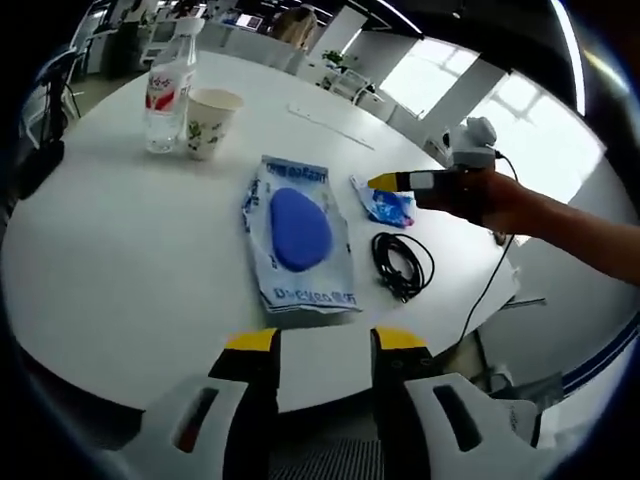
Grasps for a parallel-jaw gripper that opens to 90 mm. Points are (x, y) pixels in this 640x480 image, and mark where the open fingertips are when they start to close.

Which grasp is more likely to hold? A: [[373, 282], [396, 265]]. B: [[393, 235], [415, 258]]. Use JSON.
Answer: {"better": "A", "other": "too_narrow"}

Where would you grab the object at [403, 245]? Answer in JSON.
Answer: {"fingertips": [[405, 266], [430, 285]]}

